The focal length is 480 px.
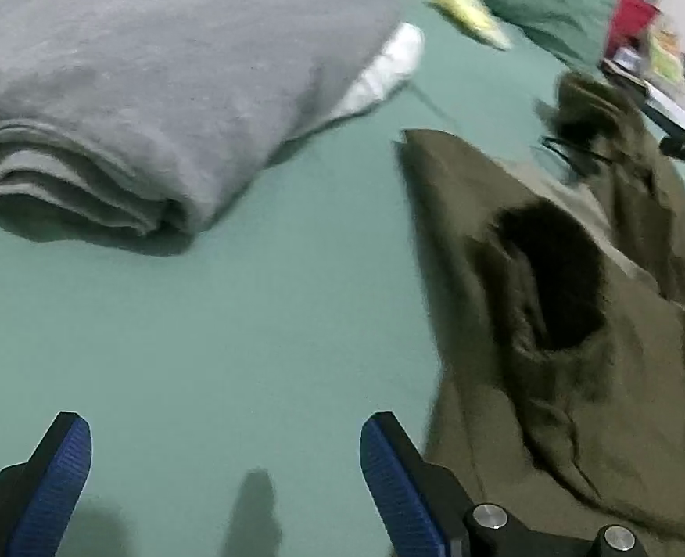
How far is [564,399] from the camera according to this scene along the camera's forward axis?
0.19 metres

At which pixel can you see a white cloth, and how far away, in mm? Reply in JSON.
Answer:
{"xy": [388, 70], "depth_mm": 324}

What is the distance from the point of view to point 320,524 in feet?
0.53

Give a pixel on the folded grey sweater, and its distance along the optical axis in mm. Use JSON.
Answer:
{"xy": [138, 62], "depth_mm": 156}

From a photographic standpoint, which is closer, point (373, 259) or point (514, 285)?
point (514, 285)

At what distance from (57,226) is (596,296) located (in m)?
0.24

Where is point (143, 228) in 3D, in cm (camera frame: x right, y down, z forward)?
(-8.2, -2.2, 18.9)

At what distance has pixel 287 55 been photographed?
0.651 ft

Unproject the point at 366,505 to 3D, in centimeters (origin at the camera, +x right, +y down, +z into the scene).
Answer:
(1.3, 8.7, 17.2)

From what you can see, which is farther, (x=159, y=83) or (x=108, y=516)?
(x=159, y=83)

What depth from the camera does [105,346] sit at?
0.16 metres

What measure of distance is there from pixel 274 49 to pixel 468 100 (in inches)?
11.71

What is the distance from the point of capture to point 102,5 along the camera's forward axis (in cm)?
16.1

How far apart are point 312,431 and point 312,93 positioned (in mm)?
154

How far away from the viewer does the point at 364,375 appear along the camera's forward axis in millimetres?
206

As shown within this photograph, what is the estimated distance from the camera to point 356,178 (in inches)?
11.20

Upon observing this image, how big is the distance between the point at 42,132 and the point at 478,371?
20.1 centimetres

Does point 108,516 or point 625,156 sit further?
point 625,156

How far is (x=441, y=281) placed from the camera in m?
0.26
